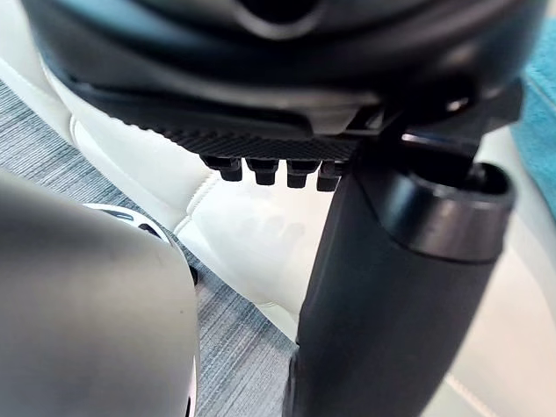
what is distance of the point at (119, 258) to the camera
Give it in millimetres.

121 millimetres

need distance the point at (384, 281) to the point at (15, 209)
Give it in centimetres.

13 centimetres

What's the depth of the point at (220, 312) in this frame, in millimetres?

565 millimetres

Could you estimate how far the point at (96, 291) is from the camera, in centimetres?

11 centimetres

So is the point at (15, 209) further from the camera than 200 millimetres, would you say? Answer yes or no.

No

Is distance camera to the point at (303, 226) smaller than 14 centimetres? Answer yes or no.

No

